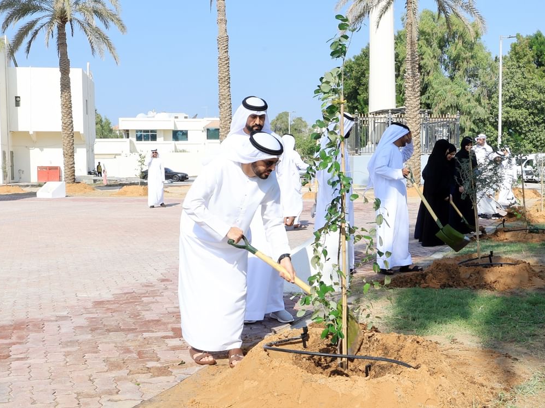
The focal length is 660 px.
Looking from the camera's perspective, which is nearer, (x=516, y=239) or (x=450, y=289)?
(x=450, y=289)

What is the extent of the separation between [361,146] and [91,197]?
451 inches

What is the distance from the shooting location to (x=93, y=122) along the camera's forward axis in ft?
177

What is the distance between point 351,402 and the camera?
3378 millimetres

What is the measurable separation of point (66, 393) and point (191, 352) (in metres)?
0.98

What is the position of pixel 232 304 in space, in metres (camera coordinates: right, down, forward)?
(-0.28, 0.70, 4.54)

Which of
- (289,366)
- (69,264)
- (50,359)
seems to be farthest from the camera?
(69,264)

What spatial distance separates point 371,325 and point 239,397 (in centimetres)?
97

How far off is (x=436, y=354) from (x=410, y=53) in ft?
70.5

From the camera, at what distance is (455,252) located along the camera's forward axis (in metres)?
9.35

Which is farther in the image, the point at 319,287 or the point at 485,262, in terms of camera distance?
the point at 485,262

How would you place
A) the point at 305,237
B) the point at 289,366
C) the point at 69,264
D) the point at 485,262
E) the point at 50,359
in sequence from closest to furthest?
the point at 289,366 < the point at 50,359 < the point at 485,262 < the point at 69,264 < the point at 305,237

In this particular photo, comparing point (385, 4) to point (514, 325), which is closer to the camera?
point (514, 325)

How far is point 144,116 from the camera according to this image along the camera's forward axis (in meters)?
78.3

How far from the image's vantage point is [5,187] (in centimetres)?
3118

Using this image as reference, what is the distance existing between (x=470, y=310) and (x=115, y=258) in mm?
5664

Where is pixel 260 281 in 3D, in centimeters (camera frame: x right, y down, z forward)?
(-10, 66, 562)

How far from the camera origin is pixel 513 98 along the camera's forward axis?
45.1 metres

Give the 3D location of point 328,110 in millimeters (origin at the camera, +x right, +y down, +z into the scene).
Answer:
(311, -520, 3655)

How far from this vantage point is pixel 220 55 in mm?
24054

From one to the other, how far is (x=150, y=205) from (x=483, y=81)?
1306 inches

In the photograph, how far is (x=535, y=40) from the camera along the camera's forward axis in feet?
158

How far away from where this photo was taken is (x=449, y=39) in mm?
45256
